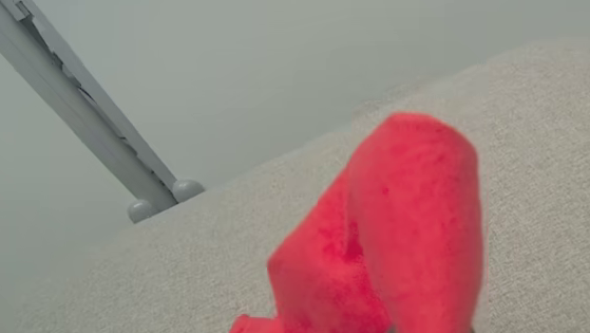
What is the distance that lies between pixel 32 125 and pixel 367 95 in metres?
0.42

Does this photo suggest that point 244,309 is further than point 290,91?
No

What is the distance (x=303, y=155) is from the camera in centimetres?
45.1

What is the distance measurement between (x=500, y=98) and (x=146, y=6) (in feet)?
1.51

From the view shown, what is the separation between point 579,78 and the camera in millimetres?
370

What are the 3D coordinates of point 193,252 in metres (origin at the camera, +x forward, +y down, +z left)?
(0.390, 0.061, 0.070)

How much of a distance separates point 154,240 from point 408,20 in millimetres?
457

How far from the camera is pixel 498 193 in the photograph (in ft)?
0.97

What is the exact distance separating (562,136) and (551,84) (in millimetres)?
76

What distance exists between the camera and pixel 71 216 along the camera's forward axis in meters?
0.82

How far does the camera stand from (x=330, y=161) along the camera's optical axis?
0.42 meters

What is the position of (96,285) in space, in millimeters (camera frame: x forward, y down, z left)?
(412, 89, 143)

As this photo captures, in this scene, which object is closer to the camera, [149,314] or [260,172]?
[149,314]

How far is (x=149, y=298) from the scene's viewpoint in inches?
14.19

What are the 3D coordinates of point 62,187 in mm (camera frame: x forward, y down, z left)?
(802, 35, 307)

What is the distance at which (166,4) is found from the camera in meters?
0.70

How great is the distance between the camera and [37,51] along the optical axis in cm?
72.3

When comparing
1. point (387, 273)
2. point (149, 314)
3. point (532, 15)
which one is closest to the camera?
point (387, 273)

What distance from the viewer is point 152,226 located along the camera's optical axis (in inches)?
18.21

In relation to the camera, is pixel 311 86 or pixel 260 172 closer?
pixel 260 172

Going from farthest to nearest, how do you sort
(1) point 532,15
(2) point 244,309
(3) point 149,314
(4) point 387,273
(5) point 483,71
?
(1) point 532,15
(5) point 483,71
(3) point 149,314
(2) point 244,309
(4) point 387,273

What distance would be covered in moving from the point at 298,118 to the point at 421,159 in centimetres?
68.9

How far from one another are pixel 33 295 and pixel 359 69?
0.48 meters
